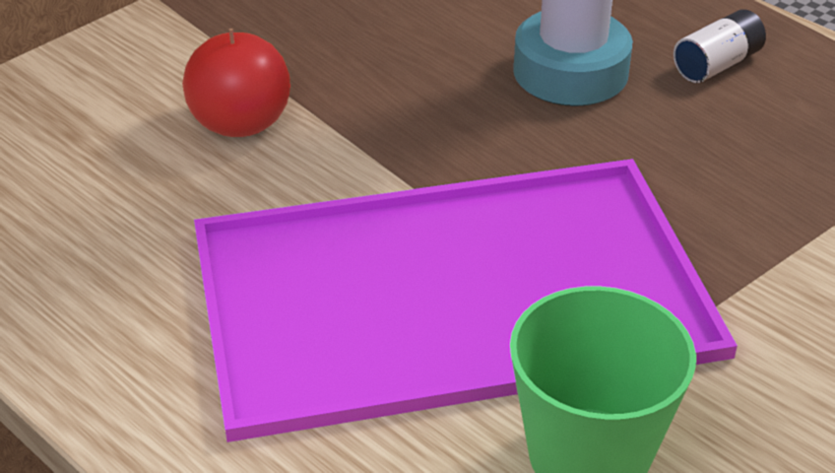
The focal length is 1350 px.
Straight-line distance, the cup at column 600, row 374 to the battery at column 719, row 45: 330 mm.
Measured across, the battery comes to 32 mm.
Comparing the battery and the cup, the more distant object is the battery.
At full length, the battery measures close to 68 mm.
